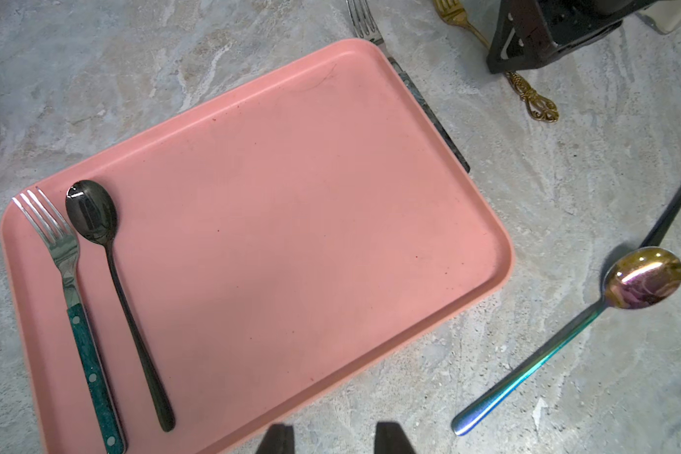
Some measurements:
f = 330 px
What is the maximum extent of the pink tray? Measure in millimetres. Use a full sentence.
Answer:
The real-world length of the pink tray comes to approximately 384 millimeters.
What's the camera depth reading for the black spoon at <89, 204>? Measure in millimetres. Use a full sentence.
Answer:
The depth at the black spoon at <89, 204> is 282 millimeters.
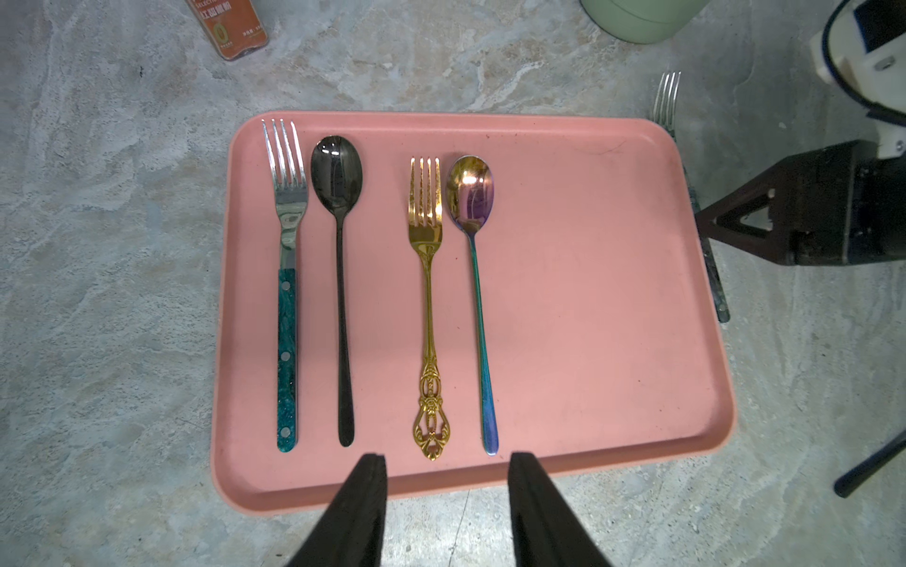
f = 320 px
What's the camera depth reading for the gold fork at <426, 207>? Measure in millimetres. Use a full sentence.
Answer:
The depth at the gold fork at <426, 207> is 258 millimeters.
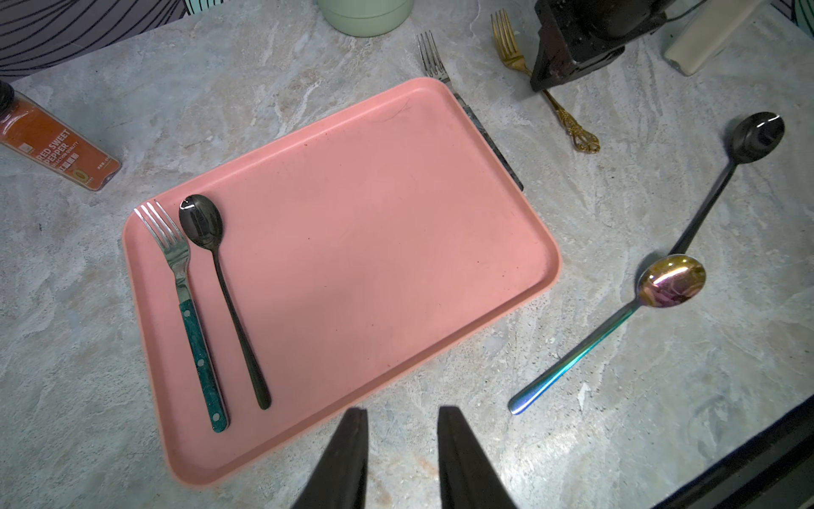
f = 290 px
What's the camera depth reading for the pink tray? Measure in millimetres. Use a full sentence.
Answer:
The depth at the pink tray is 290 millimeters.
